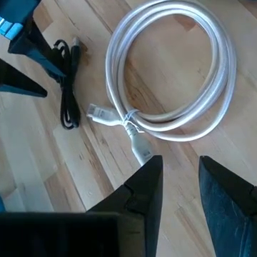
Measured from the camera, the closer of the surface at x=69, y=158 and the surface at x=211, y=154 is the surface at x=211, y=154.
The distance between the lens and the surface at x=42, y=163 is 32.1 centimetres.
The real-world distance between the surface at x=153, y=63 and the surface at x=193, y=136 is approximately 9.9 centimetres.
